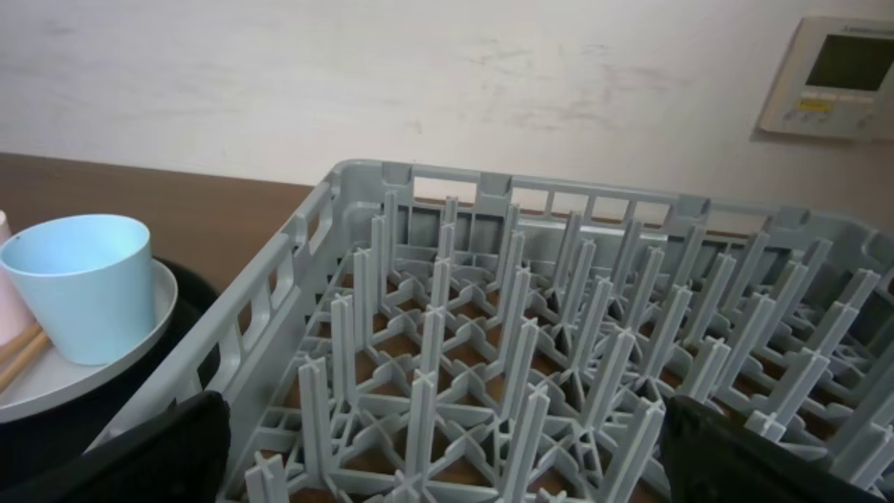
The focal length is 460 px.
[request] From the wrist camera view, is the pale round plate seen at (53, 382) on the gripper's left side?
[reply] Yep
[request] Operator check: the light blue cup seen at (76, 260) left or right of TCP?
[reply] left
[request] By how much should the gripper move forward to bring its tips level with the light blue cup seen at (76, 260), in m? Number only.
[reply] 0.205
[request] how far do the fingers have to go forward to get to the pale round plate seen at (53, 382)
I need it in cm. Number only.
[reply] 15.7
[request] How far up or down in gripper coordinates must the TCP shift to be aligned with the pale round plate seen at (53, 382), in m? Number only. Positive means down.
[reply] 0.129
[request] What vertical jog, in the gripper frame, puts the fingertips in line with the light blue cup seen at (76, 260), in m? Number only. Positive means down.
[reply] 0.064
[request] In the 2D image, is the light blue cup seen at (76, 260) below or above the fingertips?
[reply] Above
